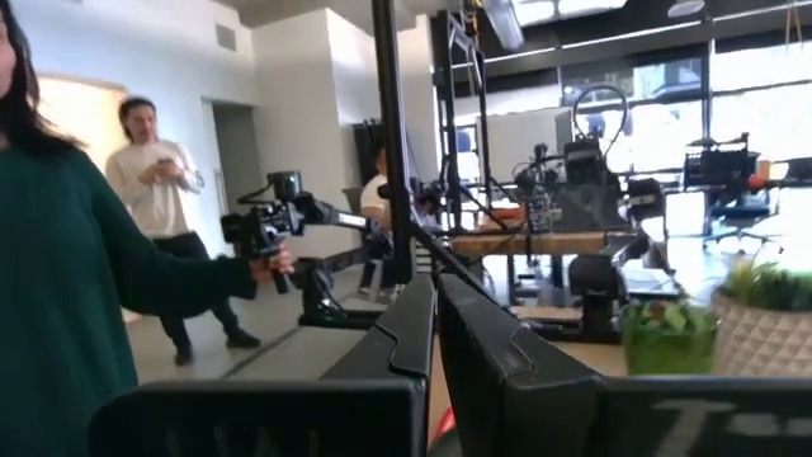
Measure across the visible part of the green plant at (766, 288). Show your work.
True span ≈ 6.1 cm
Edge pixels: (764, 308), (769, 262)
Span in the image = sqrt((769 - 764)^2 + (308 - 262)^2) = 46 px
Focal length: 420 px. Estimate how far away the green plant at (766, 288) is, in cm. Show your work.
Depth = focal length * true span / span in the image = 420 * 6.1 / 46 = 55.7 cm
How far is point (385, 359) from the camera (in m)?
0.06
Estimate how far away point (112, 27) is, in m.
3.63
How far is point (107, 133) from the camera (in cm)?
345.7
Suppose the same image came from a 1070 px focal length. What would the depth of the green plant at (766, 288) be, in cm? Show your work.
Depth = focal length * true span / span in the image = 1070 * 6.1 / 46 = 141.9 cm
